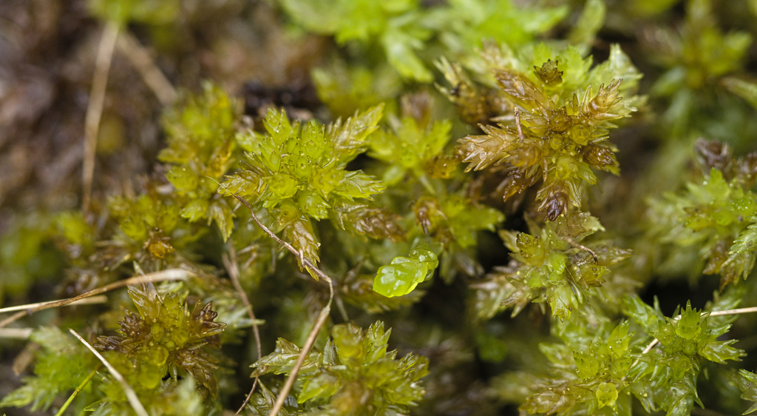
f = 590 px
farther of the bright green leaf cluster @ [352, 373] and the thin brown twig @ [97, 108] - The thin brown twig
the star-shaped moss rosette @ [553, 121] distance from lens - 4.5 centimetres
viewer distance to the point at [401, 152] - 5.0 centimetres
camera range to the point at [735, 175] - 5.0 centimetres
the star-shaped moss rosette @ [553, 121] / the bright green leaf cluster @ [352, 373] distance - 2.4 centimetres
measured depth of the point at [146, 336] - 4.4 centimetres
the point at [476, 180] distance to camera - 5.0 centimetres
3D dist the point at [476, 180] to the thin brown twig @ [97, 108] - 4.3 centimetres
